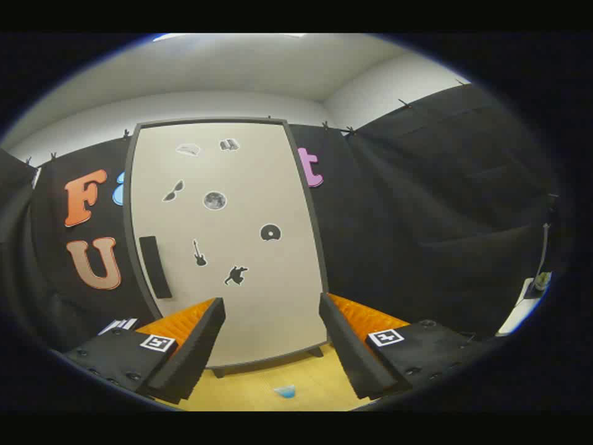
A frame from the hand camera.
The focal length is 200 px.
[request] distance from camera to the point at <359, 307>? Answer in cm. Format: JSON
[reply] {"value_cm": 12}
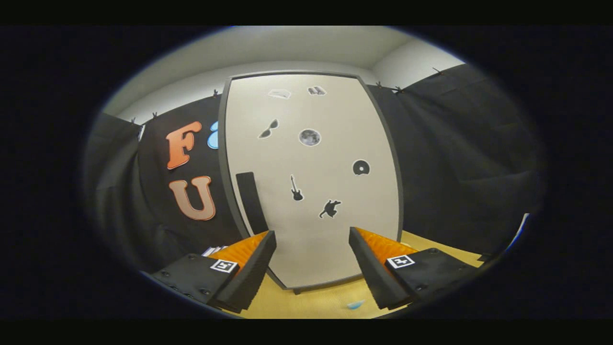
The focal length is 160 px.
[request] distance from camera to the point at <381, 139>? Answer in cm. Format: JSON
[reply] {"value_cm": 34}
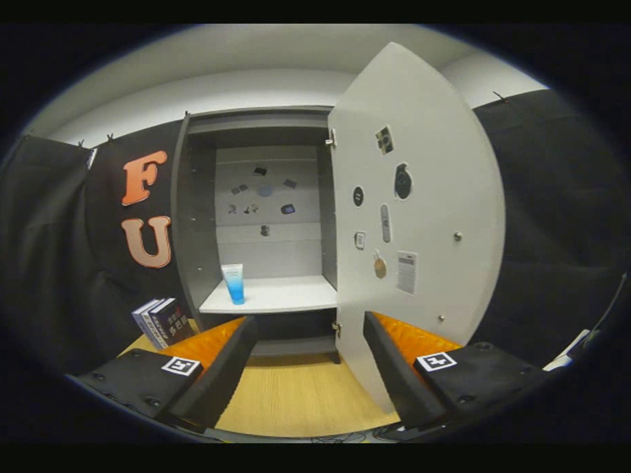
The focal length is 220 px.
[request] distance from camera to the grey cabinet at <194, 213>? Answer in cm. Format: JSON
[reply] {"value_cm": 53}
